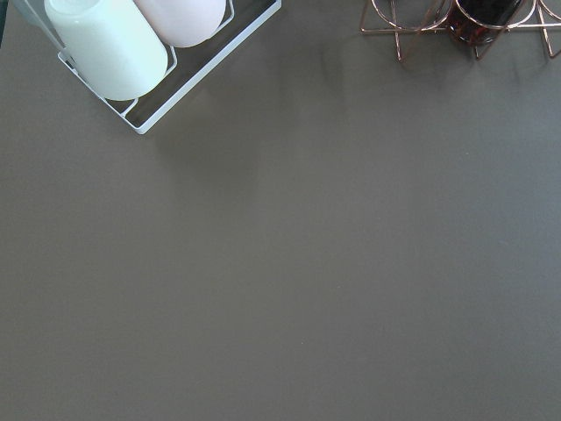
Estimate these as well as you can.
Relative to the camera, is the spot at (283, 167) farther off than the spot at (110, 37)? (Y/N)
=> Y
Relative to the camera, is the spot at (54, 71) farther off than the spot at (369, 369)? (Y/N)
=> Y
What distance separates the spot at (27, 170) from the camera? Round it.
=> 17 inches
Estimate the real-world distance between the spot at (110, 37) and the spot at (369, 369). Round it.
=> 14 inches
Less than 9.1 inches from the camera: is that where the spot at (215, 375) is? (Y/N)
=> N
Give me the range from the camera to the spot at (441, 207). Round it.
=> 17 inches
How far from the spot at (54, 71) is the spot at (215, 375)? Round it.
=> 15 inches
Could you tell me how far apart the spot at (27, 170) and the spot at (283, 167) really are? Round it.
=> 11 inches
